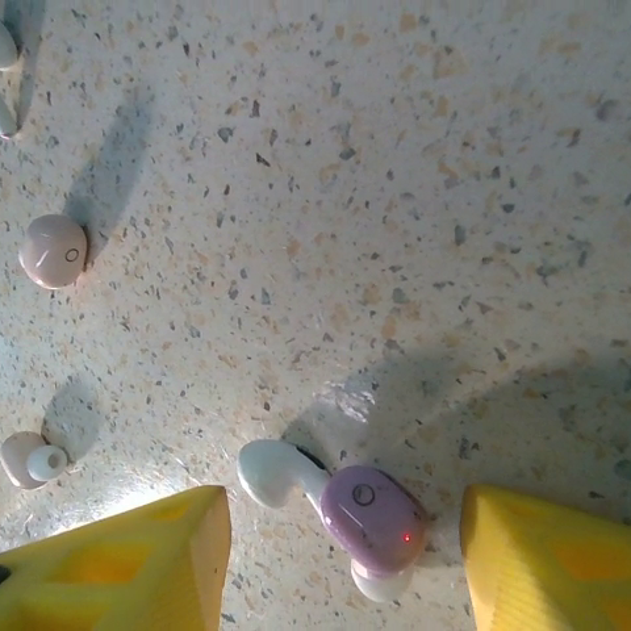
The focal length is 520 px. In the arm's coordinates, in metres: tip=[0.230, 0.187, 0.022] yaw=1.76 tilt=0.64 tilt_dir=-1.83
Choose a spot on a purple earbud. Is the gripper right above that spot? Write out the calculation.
Purple earbud: at (373, 517)
Where the gripper would land: (362, 497)
Gap right in the image ≈ 0.004 m
Gap up in the image ≈ -0.003 m
Image right, in the arm's axes = (cos(yaw), sin(yaw)) = (cos(1.76), sin(1.76)) = (-0.188, 0.982)
Image up, in the arm's axes = (-sin(yaw), cos(yaw)) = (-0.982, -0.188)
Move = gap right × image right + gap up × image up = 0.004 × (-0.188, 0.982) + (-0.003) × (-0.982, -0.188) = (0.002, 0.004) m
Goal = tip + move = (0.230, 0.187) + (0.002, 0.004) = (0.232, 0.191) m
Length of the move = √(0.002² + 0.004²) = 0.004 m
Lined up (within 0.02 m)? 0.004 < 0.02, so yes
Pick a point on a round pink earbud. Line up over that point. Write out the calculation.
Round pink earbud: at (53, 251)
Where the gripper would land: (362, 497)
Gap right in the image ≈ -0.095 m
Gap up in the image ≈ 0.045 m
Image right, in the arm's axes = (cos(yaw), sin(yaw)) = (cos(1.76), sin(1.76)) = (-0.188, 0.982)
Image up, in the arm's axes = (-sin(yaw), cos(yaw)) = (-0.982, -0.188)
Move = gap right × image right + gap up × image up = -0.095 × (-0.188, 0.982) + 0.045 × (-0.982, -0.188) = (-0.026, -0.102) m
Goal = tip + move = (0.230, 0.187) + (-0.026, -0.102) = (0.204, 0.085) m
Length of the move = √((-0.026)² + (-0.102)²) = 0.105 m
Already lined up (within 0.02 m)? 0.105 ≥ 0.02, so no
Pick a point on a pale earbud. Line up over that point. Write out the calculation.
Pale earbud: at (30, 460)
Where the gripper would land: (362, 497)
Gap right in the image ≈ -0.133 m
Gap up in the image ≈ -0.029 m, after correcting for the viewing angle (in raw pixels, the point is above the landing spot)
Image right, in the arm's axes = (cos(yaw), sin(yaw)) = (cos(1.76), sin(1.76)) = (-0.188, 0.982)
Image up, in the arm's axes = (-sin(yaw), cos(yaw)) = (-0.982, -0.188)
Move = gap right × image right + gap up × image up = -0.133 × (-0.188, 0.982) + (-0.029) × (-0.982, -0.188) = (0.053, -0.125) m
Goal = tip + move = (0.230, 0.187) + (0.053, -0.125) = (0.283, 0.062) m
Length of the move = √(0.053² + (-0.125)²) = 0.136 m
Already lined up (within 0.02 m)? 0.136 ≥ 0.02, so no
